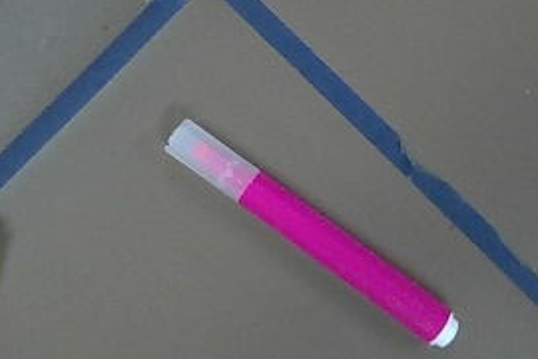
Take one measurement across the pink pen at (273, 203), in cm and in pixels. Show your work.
Actual span ~ 13.4 cm
Endpoints: (174, 130), (453, 336)
Apparent span = sqrt((453 - 174)**2 + (336 - 130)**2) = 347 px
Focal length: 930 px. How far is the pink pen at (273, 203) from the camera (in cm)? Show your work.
Depth = focal length * actual span / apparent span = 930 * 13.4 / 347 = 35.9 cm
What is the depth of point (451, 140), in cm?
36.7
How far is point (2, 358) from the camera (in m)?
0.363
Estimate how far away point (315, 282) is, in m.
0.365
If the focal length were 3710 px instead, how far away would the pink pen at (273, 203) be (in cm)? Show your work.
Depth = focal length * actual span / apparent span = 3710 * 13.4 / 347 = 143.3 cm
